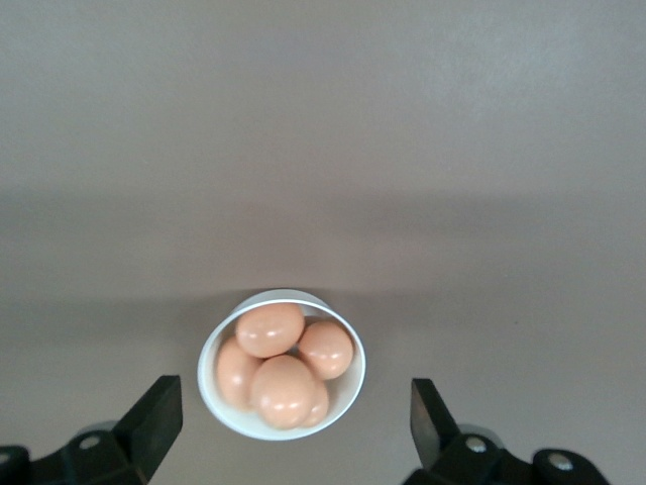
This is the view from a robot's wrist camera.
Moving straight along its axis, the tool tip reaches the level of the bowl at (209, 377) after 11.4 cm.
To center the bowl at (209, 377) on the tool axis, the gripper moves 7.2 cm to the left and 5.0 cm down.
